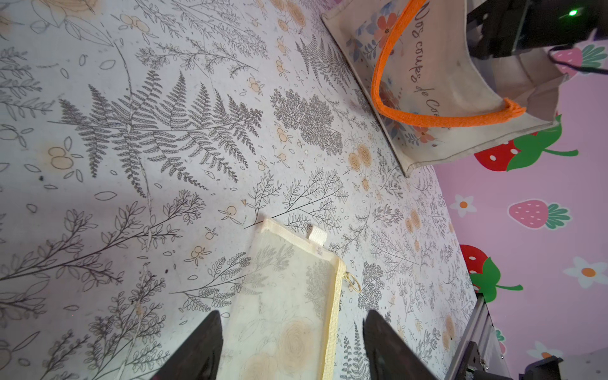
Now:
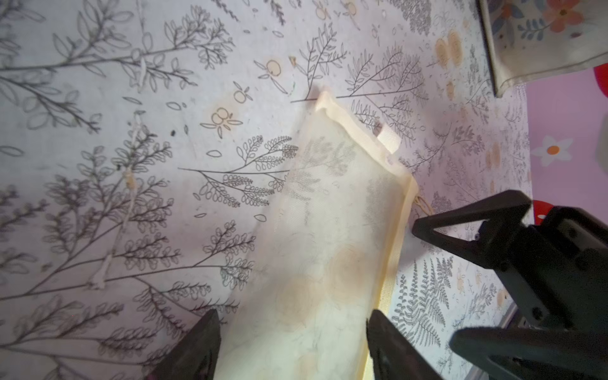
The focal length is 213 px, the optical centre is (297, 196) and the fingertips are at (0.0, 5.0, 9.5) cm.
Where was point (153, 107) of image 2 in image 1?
[155, 258]
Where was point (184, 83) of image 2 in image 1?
[174, 237]
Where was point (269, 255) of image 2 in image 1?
[233, 342]
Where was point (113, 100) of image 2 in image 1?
[131, 260]
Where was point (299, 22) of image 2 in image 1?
[247, 177]
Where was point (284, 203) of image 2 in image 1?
[242, 300]
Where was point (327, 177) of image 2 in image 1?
[273, 273]
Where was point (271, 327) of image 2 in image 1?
out of view
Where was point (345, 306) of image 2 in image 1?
[297, 373]
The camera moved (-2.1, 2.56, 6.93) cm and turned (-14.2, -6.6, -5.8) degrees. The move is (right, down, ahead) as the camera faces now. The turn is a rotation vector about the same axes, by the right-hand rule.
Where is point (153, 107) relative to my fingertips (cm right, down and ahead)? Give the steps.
In image 1: (155, 258)
Lens distortion: small, but non-square pixels can throw off triangulation
Depth by eye ≈ 8.4 cm
Right of the camera ≈ -5.7 cm
Down from the camera ≈ -3.3 cm
From the fingertips = (right, down, depth) − fingertips = (-5.7, -3.3, 8.4) − (0.0, 5.0, 9.5) = (-5.7, -8.3, -1.1) cm
Would the fingertips close on that exact spot? no
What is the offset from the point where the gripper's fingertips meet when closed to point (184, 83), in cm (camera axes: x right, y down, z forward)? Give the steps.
In image 1: (174, 237)
Lens distortion: small, but non-square pixels can throw off triangulation
Depth by eye ≈ 9.1 cm
Right of the camera ≈ -4.8 cm
Down from the camera ≈ -4.5 cm
From the fingertips = (right, down, depth) − fingertips = (-4.8, -4.5, 9.1) − (0.0, 5.0, 9.5) = (-4.8, -9.5, -0.4) cm
Would the fingertips close on that exact spot? no
